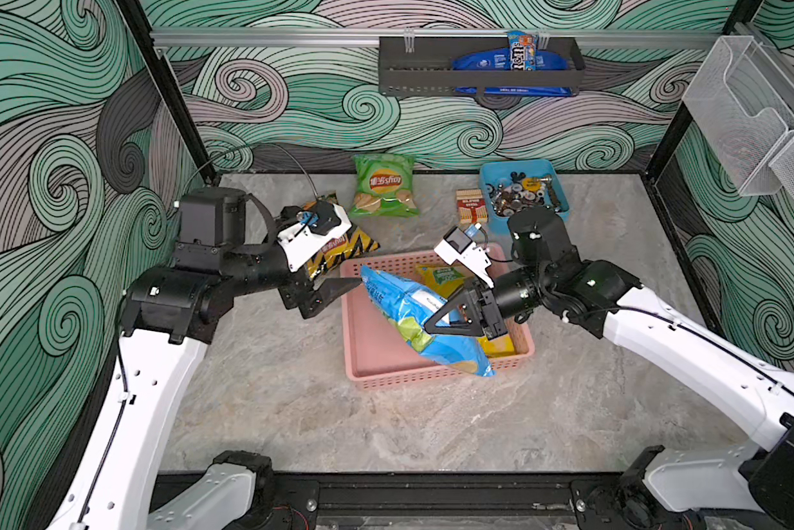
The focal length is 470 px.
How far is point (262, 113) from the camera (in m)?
1.133
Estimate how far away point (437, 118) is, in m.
1.147
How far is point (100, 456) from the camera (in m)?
0.383
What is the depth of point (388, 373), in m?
0.817
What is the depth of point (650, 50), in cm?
101.7
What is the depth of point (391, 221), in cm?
112.8
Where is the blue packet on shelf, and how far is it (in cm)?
(488, 59), 94.7 cm
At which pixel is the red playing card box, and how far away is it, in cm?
(472, 209), 113.5 cm
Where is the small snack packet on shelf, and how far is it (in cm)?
(522, 43), 92.5 cm
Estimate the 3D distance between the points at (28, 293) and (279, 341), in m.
0.413
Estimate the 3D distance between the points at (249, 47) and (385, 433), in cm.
82.6
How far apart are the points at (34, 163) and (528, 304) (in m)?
0.750
